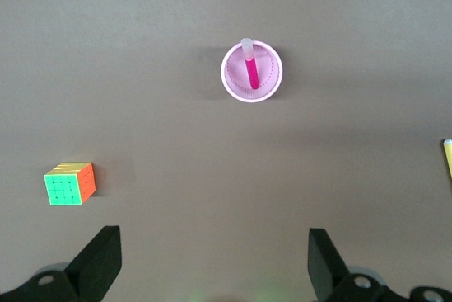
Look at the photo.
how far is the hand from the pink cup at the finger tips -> I estimate 413 mm.
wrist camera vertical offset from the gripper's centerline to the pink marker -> Jog 146 mm up.
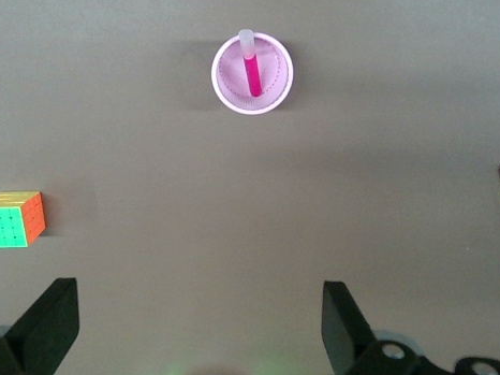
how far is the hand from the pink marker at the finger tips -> I estimate 330 mm.
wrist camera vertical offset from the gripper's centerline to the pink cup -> Jog 122 mm up.
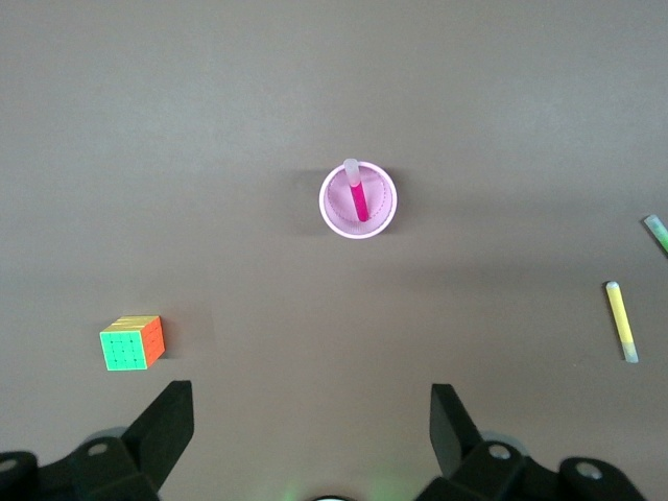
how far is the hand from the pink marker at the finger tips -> I estimate 329 mm.
